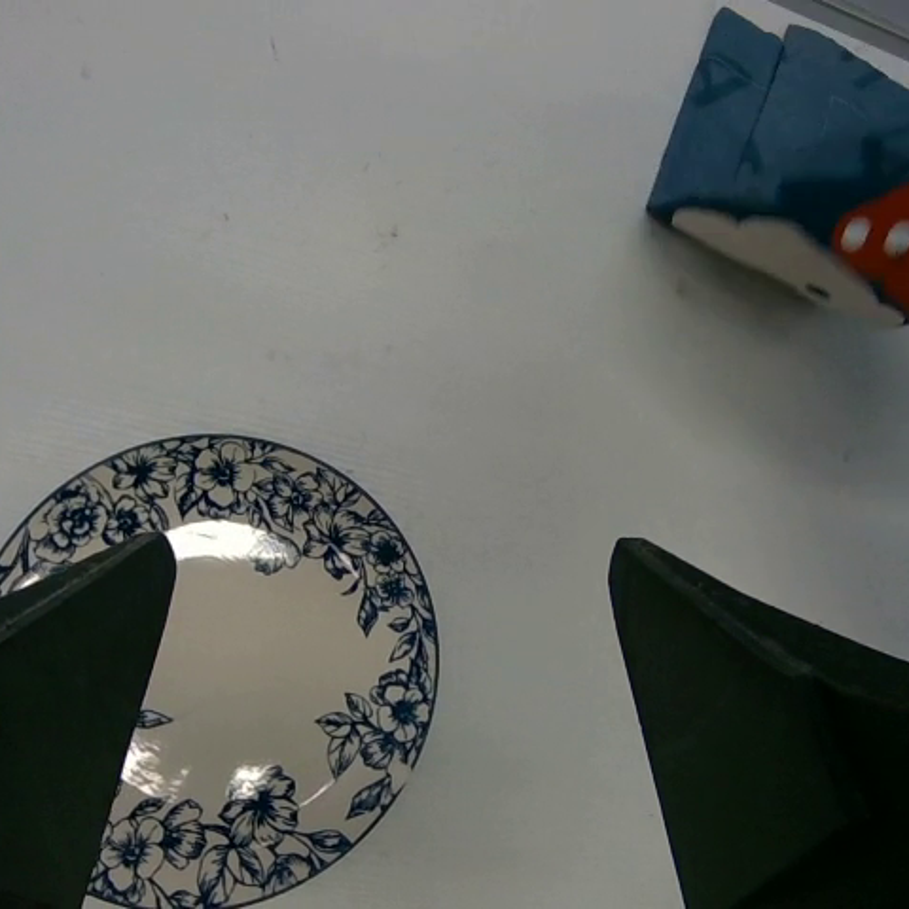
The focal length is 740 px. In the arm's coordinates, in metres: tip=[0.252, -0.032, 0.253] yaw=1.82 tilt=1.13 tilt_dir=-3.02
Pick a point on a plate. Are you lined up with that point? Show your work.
Plate: at (288, 701)
Where the gripper would land if it went straight down: (287, 604)
Offset right in the picture ≈ 0.002 m
Offset up in the picture ≈ -0.047 m
Picture right, in the arm's axes = (cos(yaw), sin(yaw)) = (cos(1.82), sin(1.82)) = (-0.247, 0.969)
Picture up, in the arm's axes = (-sin(yaw), cos(yaw)) = (-0.969, -0.247)
Move = offset right × picture right + offset up × picture up = 0.002 × (-0.247, 0.969) + (-0.047) × (-0.969, -0.247) = (0.045, 0.014) m
Goal = tip + move = (0.252, -0.032) + (0.045, 0.014) = (0.297, -0.018) m
Distance to move = √(0.045² + 0.014²) = 0.047 m
Lined up (within 0.02 m)? 0.047 ≥ 0.02, so no
